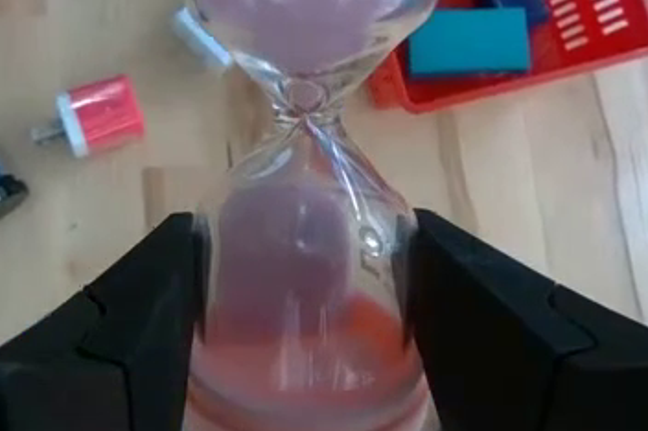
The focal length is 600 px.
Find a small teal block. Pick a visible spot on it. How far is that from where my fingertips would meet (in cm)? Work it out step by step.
Where the fingertips would meet: at (312, 245), depth ≈ 10.9 cm
Small teal block: at (472, 39), depth ≈ 31.9 cm
Forward = object depth − fingertip depth = 31.9 − 10.9 = 21.0 cm
Right of the fingertips ≈ 10.5 cm
Down from the fingertips ≈ -7.3 cm
Distance = √(forward² + right² + down²) = √(21.0² + 10.5² + (-7.3)²) = 24.6 cm
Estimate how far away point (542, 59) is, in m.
0.351
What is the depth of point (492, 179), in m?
0.338
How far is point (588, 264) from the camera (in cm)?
34.2
